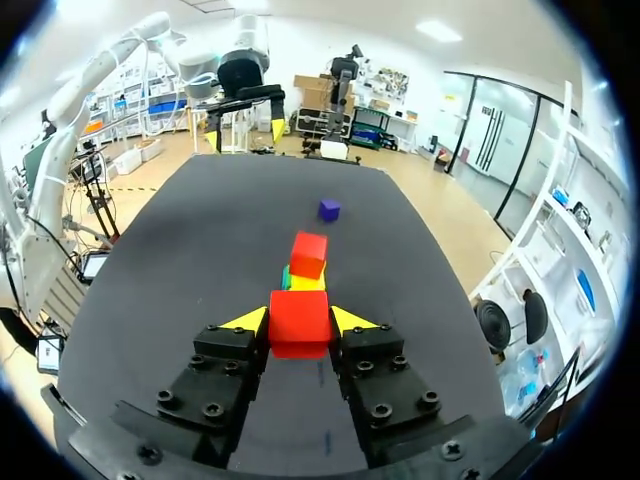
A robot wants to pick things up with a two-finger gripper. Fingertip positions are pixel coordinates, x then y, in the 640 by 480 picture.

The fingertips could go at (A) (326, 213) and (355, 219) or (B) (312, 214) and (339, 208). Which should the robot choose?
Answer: B

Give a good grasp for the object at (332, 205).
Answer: [[313, 209], [342, 216]]

